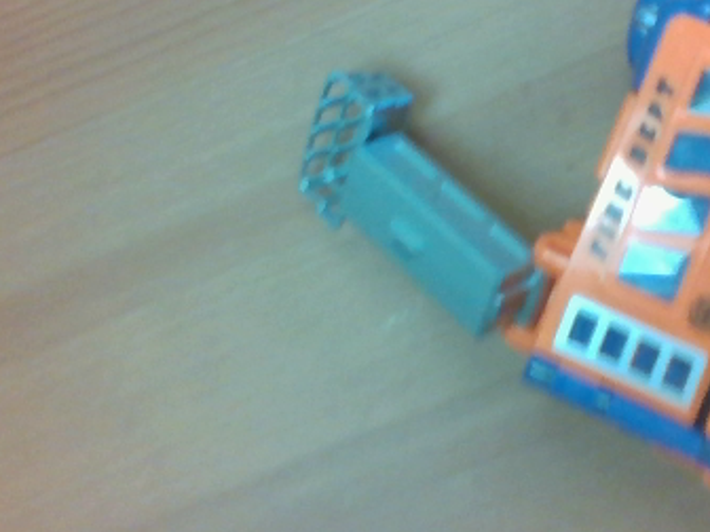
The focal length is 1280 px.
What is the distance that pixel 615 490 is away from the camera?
0.896 ft

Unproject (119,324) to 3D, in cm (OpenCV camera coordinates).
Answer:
(-5.4, 1.3, 30.0)

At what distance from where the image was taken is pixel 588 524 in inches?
10.79

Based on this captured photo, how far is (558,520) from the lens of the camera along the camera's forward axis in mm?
276

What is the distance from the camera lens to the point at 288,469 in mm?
289

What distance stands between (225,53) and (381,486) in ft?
0.35

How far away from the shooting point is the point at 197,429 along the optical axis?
29.4cm

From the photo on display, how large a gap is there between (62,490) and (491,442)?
0.10 metres

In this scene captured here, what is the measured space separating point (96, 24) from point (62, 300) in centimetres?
6.6

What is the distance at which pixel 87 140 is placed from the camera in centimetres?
30.6

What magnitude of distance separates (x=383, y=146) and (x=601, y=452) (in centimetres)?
8.0

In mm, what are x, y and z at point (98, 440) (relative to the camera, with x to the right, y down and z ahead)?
(-58, 39, 300)

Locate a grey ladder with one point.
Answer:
(404, 224)

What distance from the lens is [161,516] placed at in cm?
29.6

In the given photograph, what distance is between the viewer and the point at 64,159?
0.31 metres
